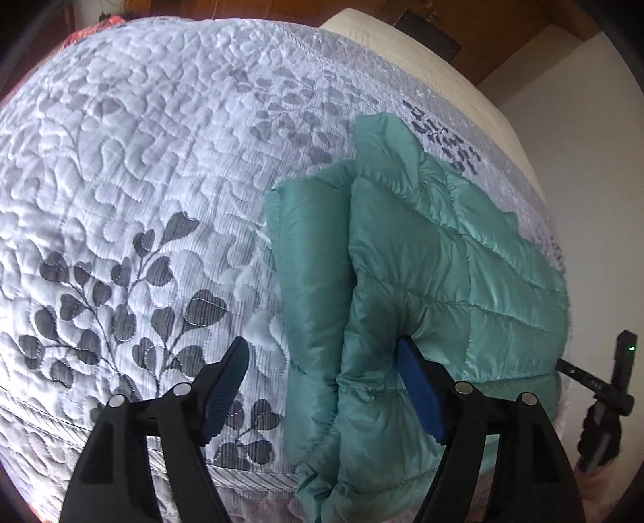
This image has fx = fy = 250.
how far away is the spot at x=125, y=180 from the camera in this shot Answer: 12.4 centimetres
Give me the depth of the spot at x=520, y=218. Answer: 37.0 centimetres
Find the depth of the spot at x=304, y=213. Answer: 11.3 centimetres
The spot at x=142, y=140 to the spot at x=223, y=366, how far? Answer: 17.4 centimetres
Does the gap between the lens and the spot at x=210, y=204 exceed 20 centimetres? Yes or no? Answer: no
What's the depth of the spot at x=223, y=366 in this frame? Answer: 8.3 centimetres
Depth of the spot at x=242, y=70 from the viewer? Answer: 19.2 centimetres
